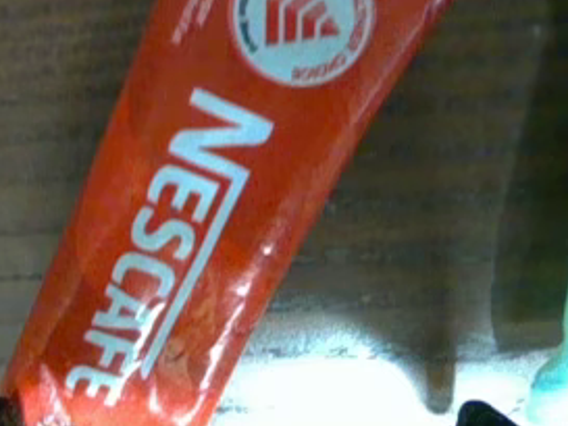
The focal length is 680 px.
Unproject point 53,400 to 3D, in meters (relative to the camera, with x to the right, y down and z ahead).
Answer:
(-0.031, 0.025, 0.087)

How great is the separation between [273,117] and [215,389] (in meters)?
0.037

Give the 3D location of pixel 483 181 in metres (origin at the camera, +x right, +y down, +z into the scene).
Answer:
(0.026, -0.004, 0.092)

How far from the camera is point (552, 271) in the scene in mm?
96

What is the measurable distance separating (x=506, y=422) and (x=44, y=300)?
6.0 centimetres

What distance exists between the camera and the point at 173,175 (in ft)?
0.256

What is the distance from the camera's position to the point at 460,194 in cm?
9.2

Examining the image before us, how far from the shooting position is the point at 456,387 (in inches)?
4.05

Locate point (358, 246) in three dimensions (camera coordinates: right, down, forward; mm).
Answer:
(10, 5, 95)

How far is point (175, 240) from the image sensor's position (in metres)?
0.080

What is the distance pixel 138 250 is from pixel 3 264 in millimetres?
28

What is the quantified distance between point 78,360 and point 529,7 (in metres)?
0.071

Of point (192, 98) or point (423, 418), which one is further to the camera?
point (423, 418)

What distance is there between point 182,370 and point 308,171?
0.031 metres

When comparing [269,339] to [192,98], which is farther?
[269,339]

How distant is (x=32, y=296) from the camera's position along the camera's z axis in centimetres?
9.7

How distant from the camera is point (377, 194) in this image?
0.092 m

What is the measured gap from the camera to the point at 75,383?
0.086m

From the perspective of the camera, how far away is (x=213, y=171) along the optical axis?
0.078 metres

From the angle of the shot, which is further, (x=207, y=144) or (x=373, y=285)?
(x=373, y=285)

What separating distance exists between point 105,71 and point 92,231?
2.1cm
